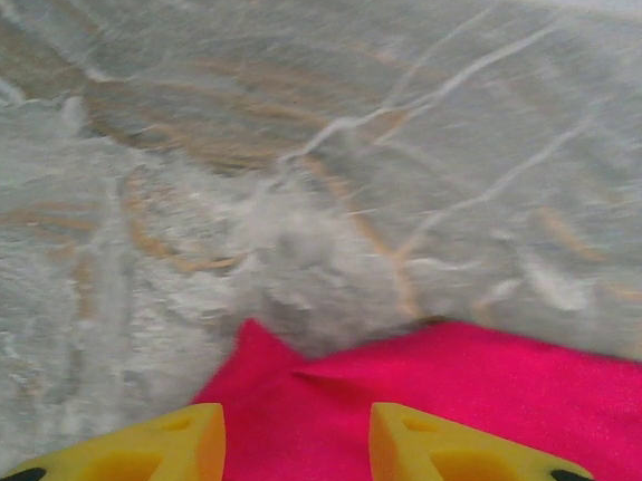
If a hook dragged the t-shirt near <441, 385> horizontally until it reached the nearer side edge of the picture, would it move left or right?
Right.
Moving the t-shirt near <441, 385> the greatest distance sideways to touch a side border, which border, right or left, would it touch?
Left.
